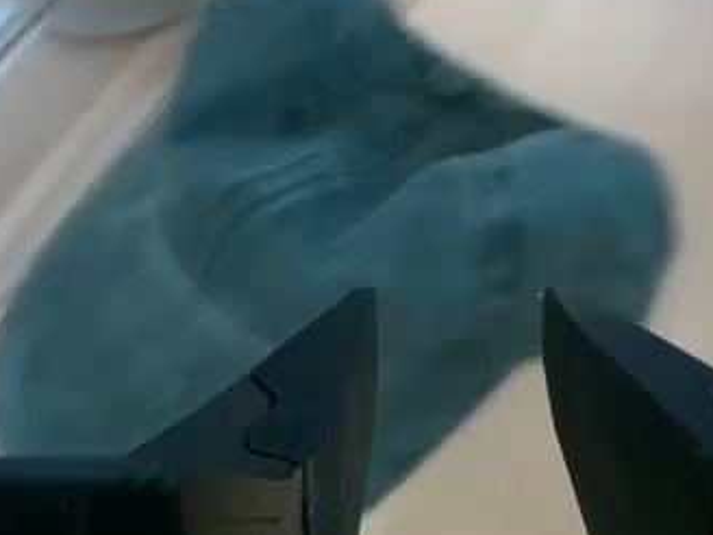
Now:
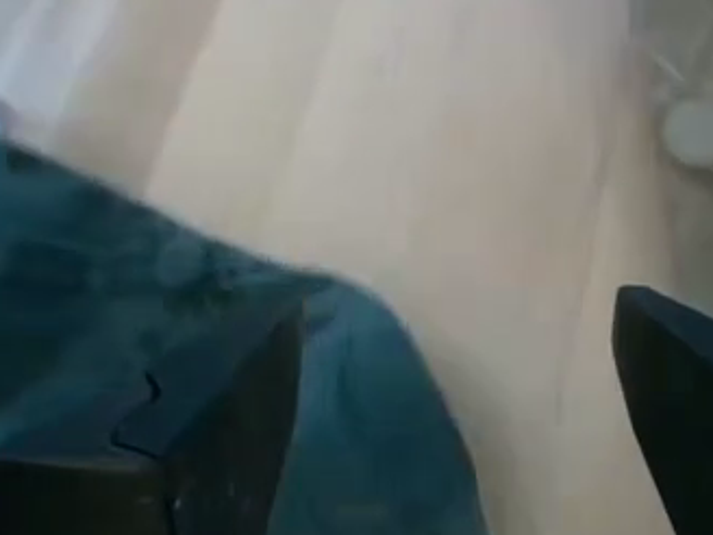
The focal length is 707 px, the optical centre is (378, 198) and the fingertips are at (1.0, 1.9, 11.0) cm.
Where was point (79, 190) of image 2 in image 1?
[383, 2]
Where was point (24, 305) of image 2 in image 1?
[333, 72]
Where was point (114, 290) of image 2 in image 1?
[380, 86]
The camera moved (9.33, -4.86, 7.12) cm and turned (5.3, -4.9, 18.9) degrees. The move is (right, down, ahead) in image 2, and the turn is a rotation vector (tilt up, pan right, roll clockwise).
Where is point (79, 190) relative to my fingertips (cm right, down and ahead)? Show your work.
Match in image 1: (383, 2)
Lens distortion: small
Corrected for the turn = (383, 2) rotated by (-5.3, 4.9, -18.9) degrees = (390, 69)
Parallax in x = 390 - 79 = 311 px
Pixels from centre = 390 - 378 = 12 px
Depth = (focal length · move right - pixels from centre · move ahead) / parallax = (707 · 9.33 - 12 · 7.12) / 311 = (6596.31 - 85.44) / 311 = 6510.87 / 311 = 20.9 cm
Right of the camera = (x - centre x) · depth / focal length = (79 - 378) · 20.9 / 707 = -8.8 cm
Down from the camera = (y - centre y) · depth / focal length = (190 - 198) · 20.9 / 707 = -0.2 cm
Offset = (right, down, depth) - fingertips = (-8.8, -0.2, 20.9) - (1.0, 1.9, 11.0) = (-9.8, -2.1, 9.9) cm
Would the fingertips close on that exact spot? no
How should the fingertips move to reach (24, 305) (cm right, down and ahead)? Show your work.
Match in image 1: (333, 72)
Lens distortion: small
Corrected for the turn = (333, 72) rotated by (-5.3, 4.9, -18.9) degrees = (365, 149)
Parallax in x = 365 - 24 = 341 px
Pixels from centre = 365 - 378 = -13 px
Depth = (focal length · move right - pixels from centre · move ahead) / parallax = (707 · 9.33 - (-13) · 7.12) / 341 = (6596.31 - (-92.56)) / 341 = 6688.87 / 341 = 19.6 cm
Right of the camera = (x - centre x) · depth / focal length = (24 - 378) · 19.6 / 707 = -9.8 cm
Down from the camera = (y - centre y) · depth / focal length = (305 - 198) · 19.6 / 707 = 3.0 cm
Offset = (right, down, depth) - fingertips = (-9.8, 3.0, 19.6) - (1.0, 1.9, 11.0) = (-10.8, 1.1, 8.6) cm
Would the fingertips close on that exact spot? no
